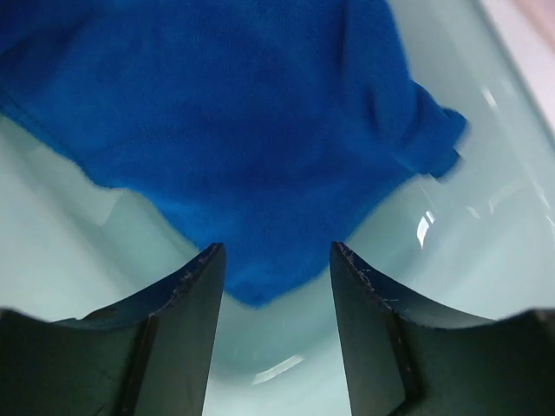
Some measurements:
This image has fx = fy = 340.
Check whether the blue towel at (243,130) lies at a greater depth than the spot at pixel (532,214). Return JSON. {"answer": false}
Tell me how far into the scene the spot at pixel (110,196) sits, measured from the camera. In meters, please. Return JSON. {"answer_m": 0.205}
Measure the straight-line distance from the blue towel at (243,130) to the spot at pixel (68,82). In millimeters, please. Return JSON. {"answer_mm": 92}
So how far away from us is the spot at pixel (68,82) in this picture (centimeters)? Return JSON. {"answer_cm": 17.2}
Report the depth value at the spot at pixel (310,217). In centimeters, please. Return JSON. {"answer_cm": 20.1}
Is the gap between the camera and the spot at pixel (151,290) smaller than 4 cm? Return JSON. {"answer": false}
